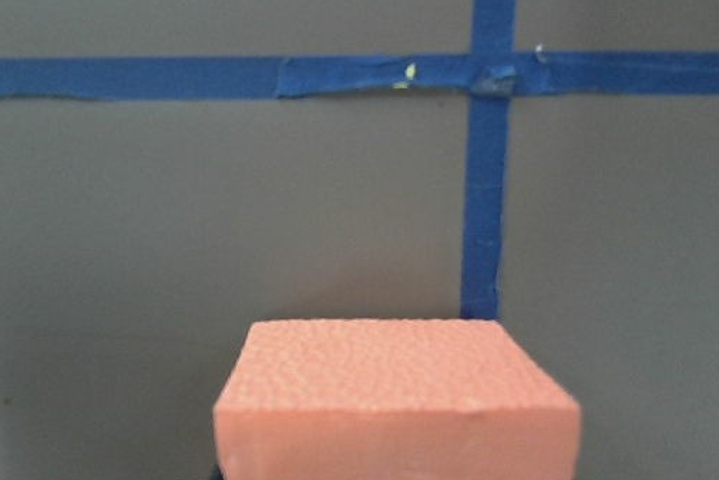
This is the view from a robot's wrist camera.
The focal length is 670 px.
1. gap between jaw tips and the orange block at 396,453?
roughly 2.0 inches
